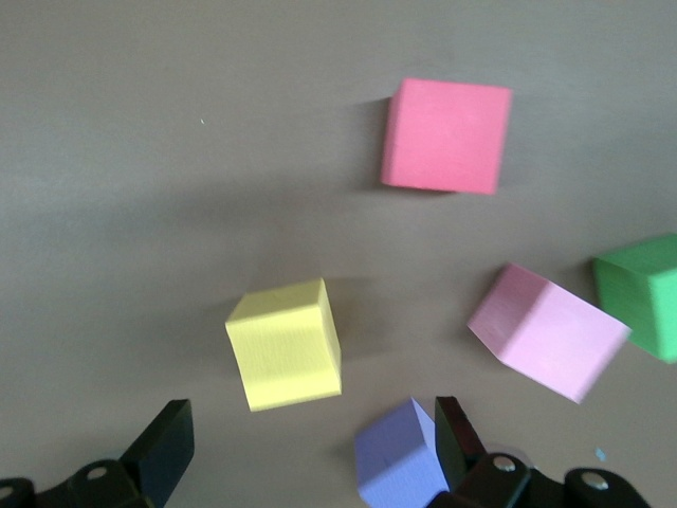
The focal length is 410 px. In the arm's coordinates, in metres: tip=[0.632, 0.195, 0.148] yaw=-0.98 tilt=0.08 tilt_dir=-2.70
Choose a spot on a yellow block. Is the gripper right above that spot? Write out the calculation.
Yellow block: pixel (286, 344)
Going straight down, the gripper lands at: (323, 327)
Error right in the picture ≈ -0.022 m
Error up in the picture ≈ -0.010 m
Picture right, in the arm's axes = (cos(yaw), sin(yaw)) = (cos(-0.98), sin(-0.98)) = (0.557, -0.830)
Picture up, in the arm's axes = (-sin(yaw), cos(yaw)) = (0.830, 0.557)
Move = error right × picture right + error up × picture up = -0.022 × (0.557, -0.830) + (-0.010) × (0.830, 0.557) = (-0.021, 0.013) m
New position = tip + move = (0.632, 0.195) + (-0.021, 0.013) = (0.611, 0.208) m
Distance to move = √((-0.021)² + 0.013²) = 0.025 m
Lined up (within 0.02 m)? 0.025 ≥ 0.02, so no
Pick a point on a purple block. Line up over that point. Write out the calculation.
Purple block: pixel (397, 460)
Going straight down, the gripper lands at: (323, 327)
Error right in the picture ≈ 0.048 m
Error up in the picture ≈ -0.104 m
Picture right, in the arm's axes = (cos(yaw), sin(yaw)) = (cos(-0.98), sin(-0.98)) = (0.557, -0.830)
Picture up, in the arm's axes = (-sin(yaw), cos(yaw)) = (0.830, 0.557)
Move = error right × picture right + error up × picture up = 0.048 × (0.557, -0.830) + (-0.104) × (0.830, 0.557) = (-0.060, -0.098) m
New position = tip + move = (0.632, 0.195) + (-0.060, -0.098) = (0.572, 0.097) m
Distance to move = √((-0.060)² + (-0.098)²) = 0.115 m
Lined up already (within 0.02 m)? 0.115 ≥ 0.02, so no
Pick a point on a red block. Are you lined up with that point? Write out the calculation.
Red block: pixel (446, 135)
Going straight down, the gripper lands at: (323, 327)
Error right in the picture ≈ 0.072 m
Error up in the picture ≈ 0.111 m
Picture right, in the arm's axes = (cos(yaw), sin(yaw)) = (cos(-0.98), sin(-0.98)) = (0.557, -0.830)
Picture up, in the arm's axes = (-sin(yaw), cos(yaw)) = (0.830, 0.557)
Move = error right × picture right + error up × picture up = 0.072 × (0.557, -0.830) + 0.111 × (0.830, 0.557) = (0.132, 0.002) m
New position = tip + move = (0.632, 0.195) + (0.132, 0.002) = (0.764, 0.197) m
Distance to move = √(0.132² + 0.002²) = 0.132 m
Lined up (within 0.02 m)? 0.132 ≥ 0.02, so no
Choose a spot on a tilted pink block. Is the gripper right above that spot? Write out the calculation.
Tilted pink block: pixel (548, 330)
Going straight down, the gripper lands at: (323, 327)
Error right in the picture ≈ 0.142 m
Error up in the picture ≈ -0.009 m
Picture right, in the arm's axes = (cos(yaw), sin(yaw)) = (cos(-0.98), sin(-0.98)) = (0.557, -0.830)
Picture up, in the arm's axes = (-sin(yaw), cos(yaw)) = (0.830, 0.557)
Move = error right × picture right + error up × picture up = 0.142 × (0.557, -0.830) + (-0.009) × (0.830, 0.557) = (0.072, -0.123) m
New position = tip + move = (0.632, 0.195) + (0.072, -0.123) = (0.704, 0.072) m
Distance to move = √(0.072² + (-0.123)²) = 0.143 m
Lined up (within 0.02 m)? 0.143 ≥ 0.02, so no
